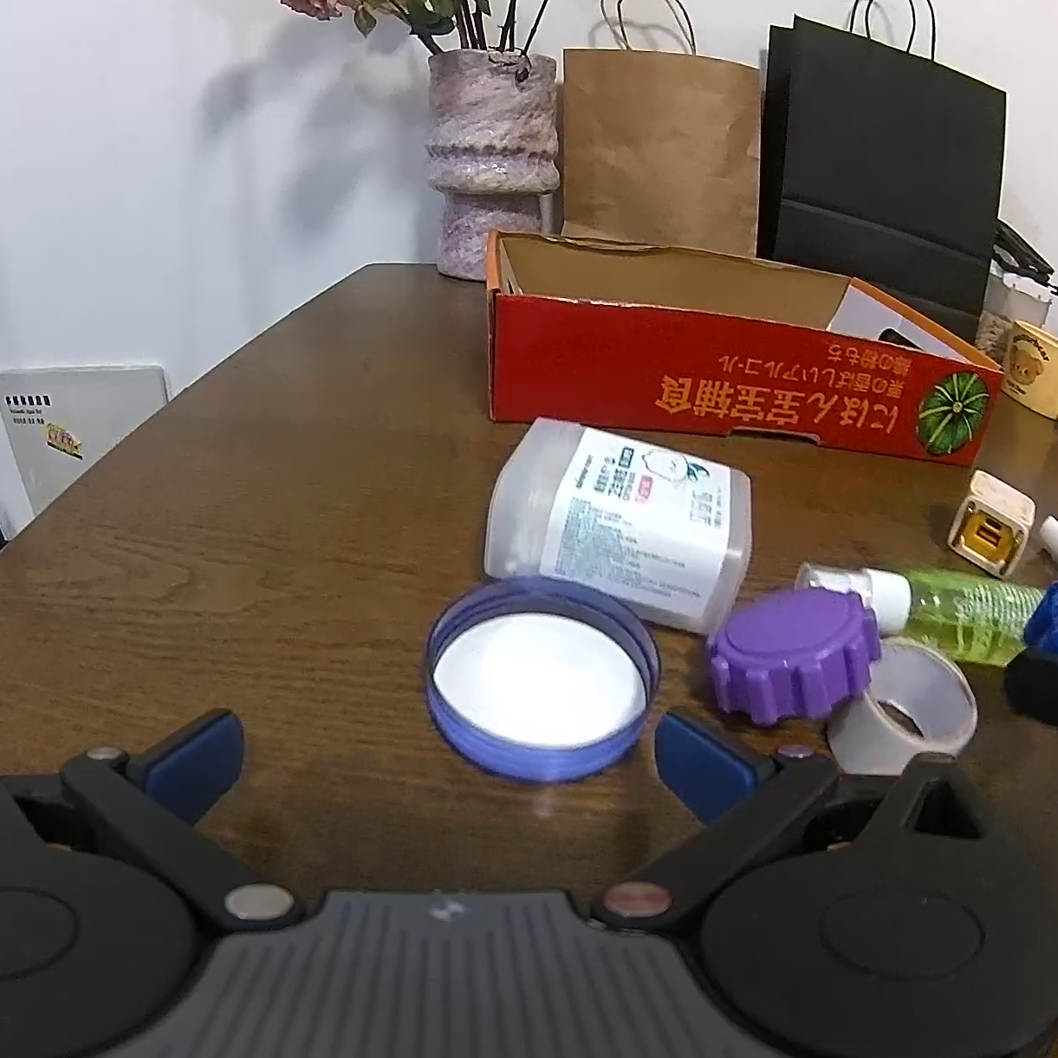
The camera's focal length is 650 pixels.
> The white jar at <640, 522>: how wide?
82 mm
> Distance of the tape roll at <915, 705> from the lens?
164 mm
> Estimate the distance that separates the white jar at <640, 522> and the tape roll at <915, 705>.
111 mm
